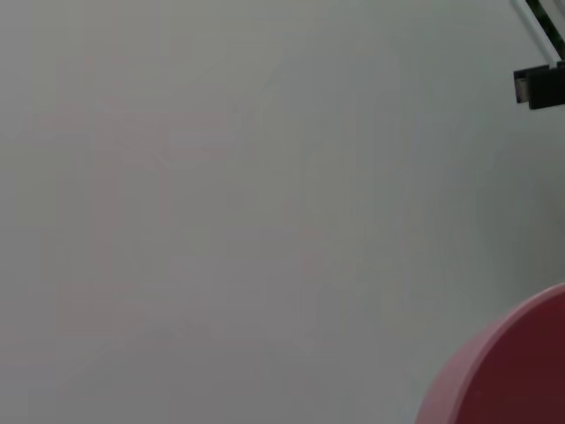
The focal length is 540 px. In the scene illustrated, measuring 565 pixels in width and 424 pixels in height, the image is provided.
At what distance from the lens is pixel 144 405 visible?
1.155ft

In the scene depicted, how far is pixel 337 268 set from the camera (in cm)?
50.9

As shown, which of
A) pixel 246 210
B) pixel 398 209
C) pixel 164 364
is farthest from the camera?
pixel 398 209

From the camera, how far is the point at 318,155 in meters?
0.557

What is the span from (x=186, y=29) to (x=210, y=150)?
131mm

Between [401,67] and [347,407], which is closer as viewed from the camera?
[347,407]

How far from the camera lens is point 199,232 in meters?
0.434

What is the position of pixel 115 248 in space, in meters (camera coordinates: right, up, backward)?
(-0.116, -0.025, -0.388)

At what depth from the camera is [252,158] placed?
0.500 meters

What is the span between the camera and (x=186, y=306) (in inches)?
15.64

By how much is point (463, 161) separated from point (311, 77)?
262 millimetres

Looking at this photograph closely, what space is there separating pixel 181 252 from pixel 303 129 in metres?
0.211

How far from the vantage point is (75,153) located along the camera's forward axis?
0.401m

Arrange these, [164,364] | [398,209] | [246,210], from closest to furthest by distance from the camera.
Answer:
1. [164,364]
2. [246,210]
3. [398,209]

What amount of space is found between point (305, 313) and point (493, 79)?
24.66 inches

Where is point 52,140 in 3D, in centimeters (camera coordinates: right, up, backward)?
(-16.3, 5.3, -39.5)

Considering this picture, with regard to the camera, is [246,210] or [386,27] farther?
[386,27]

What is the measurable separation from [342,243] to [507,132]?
461mm

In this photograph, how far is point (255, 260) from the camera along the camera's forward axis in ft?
1.497

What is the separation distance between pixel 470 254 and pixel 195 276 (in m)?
0.379

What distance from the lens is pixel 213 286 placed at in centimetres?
41.9

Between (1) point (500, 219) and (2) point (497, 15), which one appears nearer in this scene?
(1) point (500, 219)

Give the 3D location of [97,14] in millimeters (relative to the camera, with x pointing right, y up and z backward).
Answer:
(-153, 170, -463)
